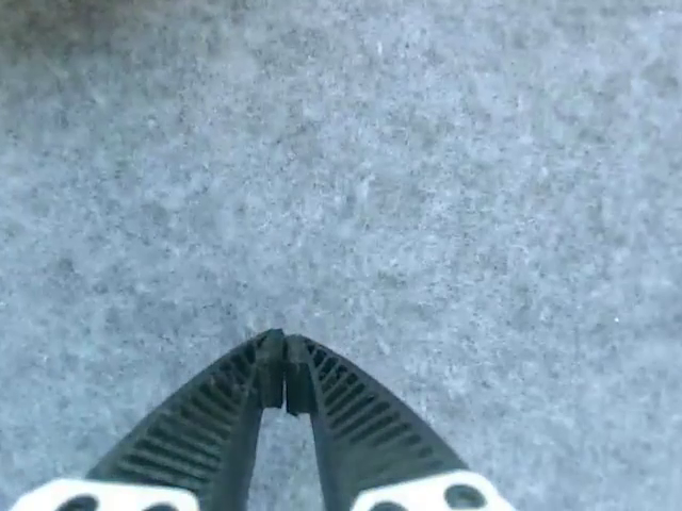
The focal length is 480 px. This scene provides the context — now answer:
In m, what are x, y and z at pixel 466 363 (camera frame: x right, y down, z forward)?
(0.033, 0.030, 0.136)

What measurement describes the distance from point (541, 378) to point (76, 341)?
0.137 m

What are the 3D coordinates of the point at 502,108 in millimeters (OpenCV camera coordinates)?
(46, -45, 145)

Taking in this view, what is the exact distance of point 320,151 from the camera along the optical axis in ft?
0.490

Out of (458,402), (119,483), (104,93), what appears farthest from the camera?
(104,93)

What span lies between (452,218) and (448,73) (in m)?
0.045

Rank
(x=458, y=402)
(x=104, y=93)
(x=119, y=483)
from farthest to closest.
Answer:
(x=104, y=93) > (x=458, y=402) > (x=119, y=483)

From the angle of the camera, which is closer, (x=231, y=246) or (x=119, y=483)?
(x=119, y=483)

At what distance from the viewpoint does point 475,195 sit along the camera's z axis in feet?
0.468

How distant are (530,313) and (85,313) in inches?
5.21

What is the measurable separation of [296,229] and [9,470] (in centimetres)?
11.2

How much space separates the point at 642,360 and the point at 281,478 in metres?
0.104

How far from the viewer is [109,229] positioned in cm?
15.2

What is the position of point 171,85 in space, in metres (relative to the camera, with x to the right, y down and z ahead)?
(-0.058, -0.056, 0.157)

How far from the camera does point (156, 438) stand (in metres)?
0.087

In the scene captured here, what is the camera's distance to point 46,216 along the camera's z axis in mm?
154

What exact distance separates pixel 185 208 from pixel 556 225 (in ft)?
0.366

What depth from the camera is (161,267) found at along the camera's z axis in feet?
0.486

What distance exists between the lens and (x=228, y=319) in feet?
0.471

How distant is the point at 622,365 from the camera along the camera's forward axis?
132 mm

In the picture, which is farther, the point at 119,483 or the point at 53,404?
the point at 53,404

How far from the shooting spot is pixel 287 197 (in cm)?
14.8
